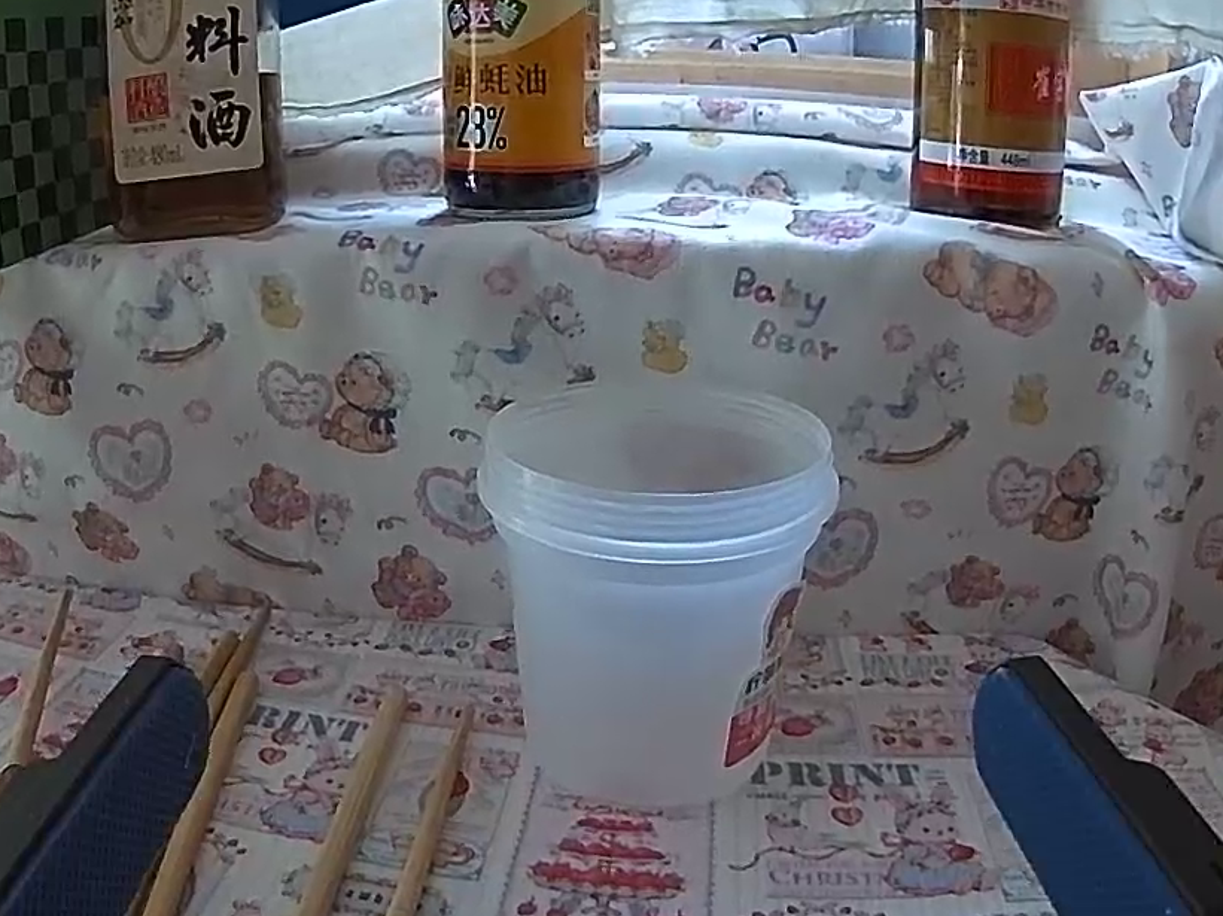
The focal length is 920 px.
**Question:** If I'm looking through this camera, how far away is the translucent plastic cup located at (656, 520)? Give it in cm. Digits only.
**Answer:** 20.9

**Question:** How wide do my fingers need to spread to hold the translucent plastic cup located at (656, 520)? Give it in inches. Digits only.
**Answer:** 2.9

